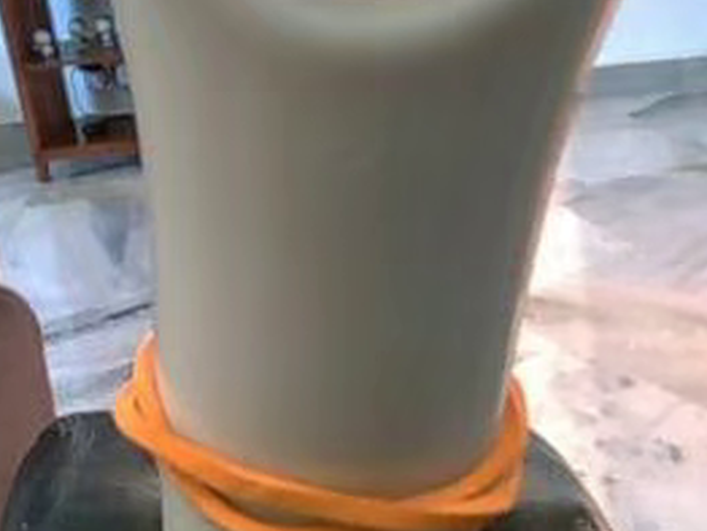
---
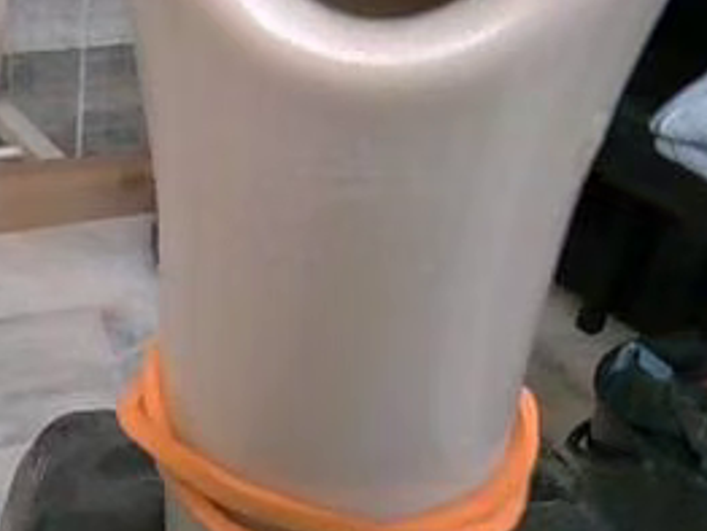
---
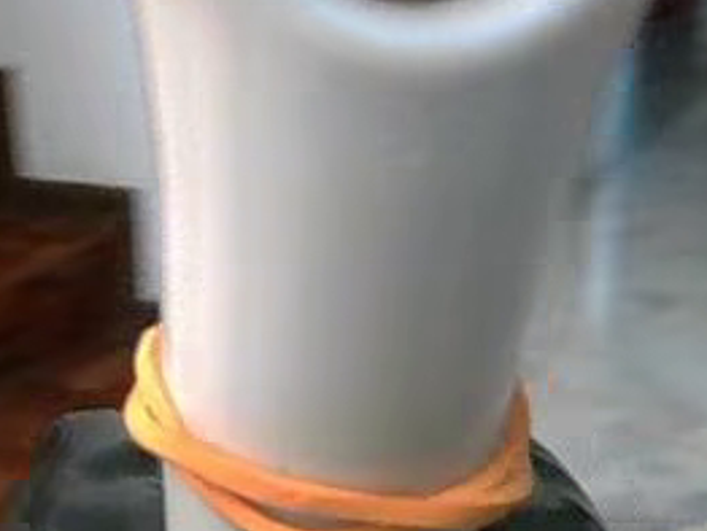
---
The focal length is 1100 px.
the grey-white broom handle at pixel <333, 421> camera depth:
6.0 cm
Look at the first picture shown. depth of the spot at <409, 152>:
6.7 cm
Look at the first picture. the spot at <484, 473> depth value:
6.4 cm
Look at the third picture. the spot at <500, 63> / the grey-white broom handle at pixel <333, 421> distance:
2.8 cm
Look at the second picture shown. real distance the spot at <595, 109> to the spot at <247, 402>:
2.6 cm
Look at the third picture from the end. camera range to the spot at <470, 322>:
6.1 cm
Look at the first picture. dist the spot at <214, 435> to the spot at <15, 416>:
91.3 cm
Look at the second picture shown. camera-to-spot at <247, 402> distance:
5.9 cm
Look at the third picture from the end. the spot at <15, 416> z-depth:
91.9 cm
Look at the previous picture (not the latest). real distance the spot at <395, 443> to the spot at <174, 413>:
1.3 cm
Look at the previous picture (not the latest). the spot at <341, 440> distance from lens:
5.9 cm
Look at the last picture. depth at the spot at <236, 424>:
6.0 cm
